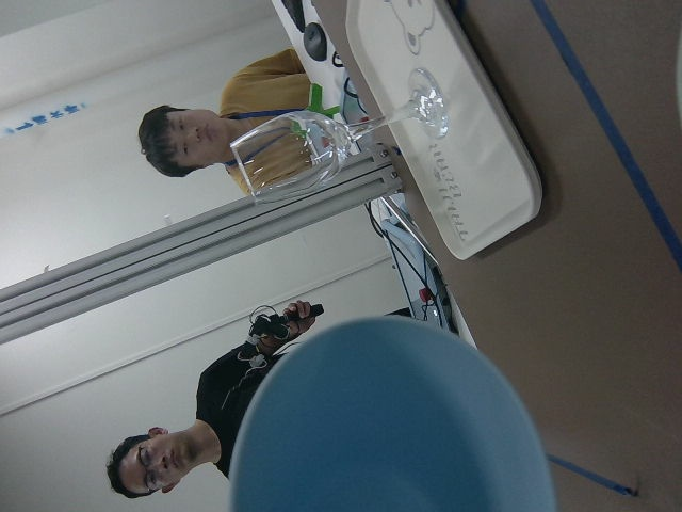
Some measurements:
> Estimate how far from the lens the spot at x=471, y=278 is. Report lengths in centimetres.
57.3 cm
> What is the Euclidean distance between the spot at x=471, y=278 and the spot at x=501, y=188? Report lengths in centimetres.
17.6 cm
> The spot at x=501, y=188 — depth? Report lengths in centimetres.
41.9 cm
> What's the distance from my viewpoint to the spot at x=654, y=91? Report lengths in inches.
9.4 in
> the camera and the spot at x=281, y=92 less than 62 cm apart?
No
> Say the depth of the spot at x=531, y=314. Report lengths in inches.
18.2 in
